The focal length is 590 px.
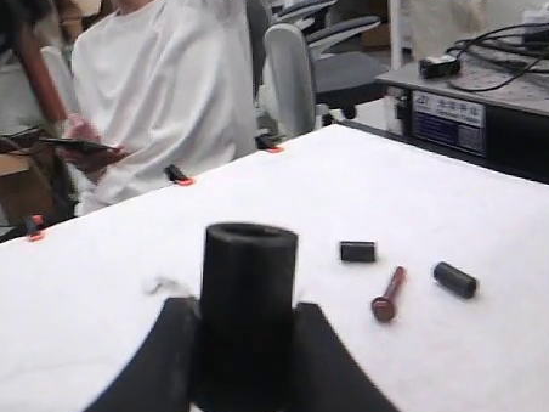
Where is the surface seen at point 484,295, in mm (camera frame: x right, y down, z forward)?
(164, 70, 480)

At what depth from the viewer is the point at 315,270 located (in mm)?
538

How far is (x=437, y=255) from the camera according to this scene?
53.8cm

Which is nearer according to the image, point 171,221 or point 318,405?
point 318,405

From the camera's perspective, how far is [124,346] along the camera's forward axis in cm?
47.4

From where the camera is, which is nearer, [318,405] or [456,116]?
[318,405]

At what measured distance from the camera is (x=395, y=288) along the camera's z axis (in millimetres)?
487

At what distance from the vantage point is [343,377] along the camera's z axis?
8.8cm

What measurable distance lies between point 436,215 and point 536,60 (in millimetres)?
322

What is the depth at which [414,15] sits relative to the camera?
123.59 inches

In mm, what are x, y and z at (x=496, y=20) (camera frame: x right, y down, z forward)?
(1215, -1023, 3332)

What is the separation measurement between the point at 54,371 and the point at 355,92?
168.1 cm

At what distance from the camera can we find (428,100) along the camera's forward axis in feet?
2.673

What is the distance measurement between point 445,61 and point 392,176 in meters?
0.232

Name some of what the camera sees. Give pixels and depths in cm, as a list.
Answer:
- black sleeve (248,291): 10.7 cm

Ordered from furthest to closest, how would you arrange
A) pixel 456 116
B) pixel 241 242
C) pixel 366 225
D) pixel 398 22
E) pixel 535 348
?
pixel 398 22, pixel 456 116, pixel 366 225, pixel 535 348, pixel 241 242

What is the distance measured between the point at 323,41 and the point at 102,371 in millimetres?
1615

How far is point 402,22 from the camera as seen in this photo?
3.255 m
